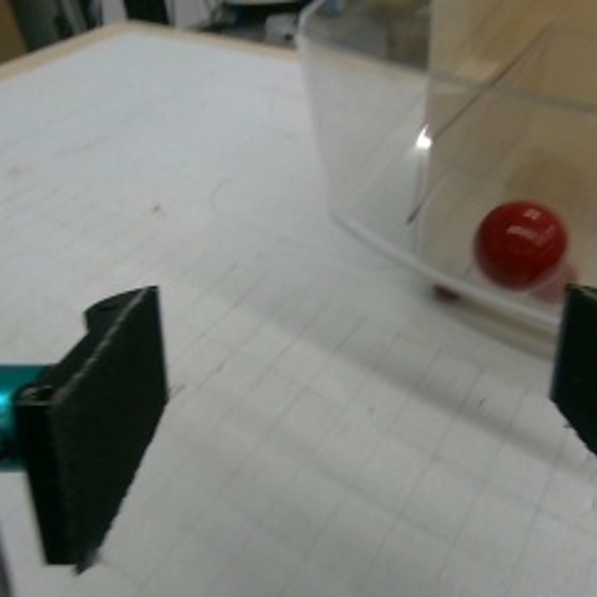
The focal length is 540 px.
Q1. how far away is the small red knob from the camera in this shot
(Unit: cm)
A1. 18.5 centimetres

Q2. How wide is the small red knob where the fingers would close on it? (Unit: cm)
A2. 3.1 centimetres

